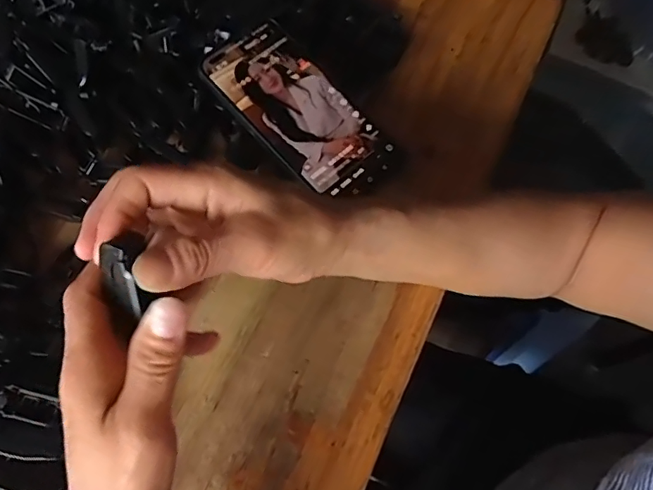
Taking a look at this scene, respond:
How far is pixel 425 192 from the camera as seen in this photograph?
1.290 feet

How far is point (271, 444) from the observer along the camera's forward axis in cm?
29.8

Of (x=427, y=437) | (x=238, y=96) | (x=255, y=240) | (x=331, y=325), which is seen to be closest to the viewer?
(x=255, y=240)

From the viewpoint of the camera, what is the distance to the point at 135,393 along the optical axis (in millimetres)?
183

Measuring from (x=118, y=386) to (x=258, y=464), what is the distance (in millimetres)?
133

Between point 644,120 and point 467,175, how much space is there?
23.12 inches

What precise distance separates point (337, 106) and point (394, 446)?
12.13 inches

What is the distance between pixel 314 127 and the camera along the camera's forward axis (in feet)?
1.257

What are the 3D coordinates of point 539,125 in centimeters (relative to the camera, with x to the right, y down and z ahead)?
(23.8, -13.8, 65.2)

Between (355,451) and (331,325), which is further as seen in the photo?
(331,325)

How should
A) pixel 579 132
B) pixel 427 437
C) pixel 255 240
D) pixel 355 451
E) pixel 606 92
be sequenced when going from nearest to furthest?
pixel 255 240 < pixel 355 451 < pixel 427 437 < pixel 579 132 < pixel 606 92

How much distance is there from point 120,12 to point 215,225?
10.31 inches

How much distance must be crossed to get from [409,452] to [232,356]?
236mm

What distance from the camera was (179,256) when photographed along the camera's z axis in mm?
212

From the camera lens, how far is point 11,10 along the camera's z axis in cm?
36.6

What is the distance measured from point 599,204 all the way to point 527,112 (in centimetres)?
32.9

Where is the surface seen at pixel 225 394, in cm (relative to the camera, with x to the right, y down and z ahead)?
(-6.6, 9.5, 30.8)

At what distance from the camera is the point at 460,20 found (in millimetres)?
487

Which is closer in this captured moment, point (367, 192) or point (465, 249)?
point (465, 249)

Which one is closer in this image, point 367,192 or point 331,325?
point 331,325

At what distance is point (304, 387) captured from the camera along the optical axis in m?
0.319

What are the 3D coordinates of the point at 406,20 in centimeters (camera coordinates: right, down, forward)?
(6.5, -19.9, 47.8)

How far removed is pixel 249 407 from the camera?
12.07 inches
